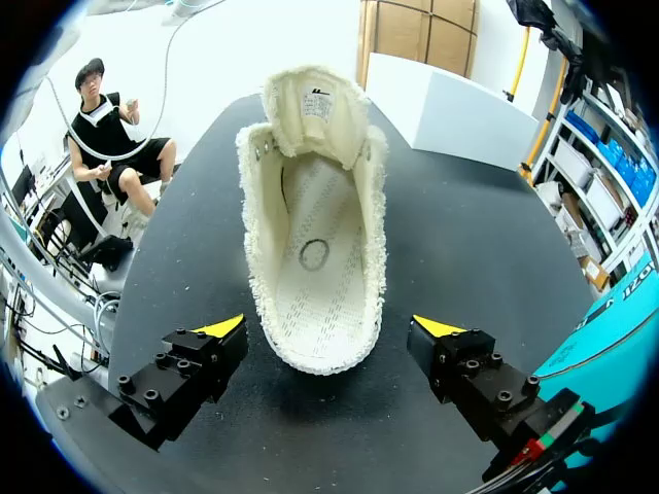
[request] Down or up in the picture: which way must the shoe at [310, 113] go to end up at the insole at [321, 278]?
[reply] Down.
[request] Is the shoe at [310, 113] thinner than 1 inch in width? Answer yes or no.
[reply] No.
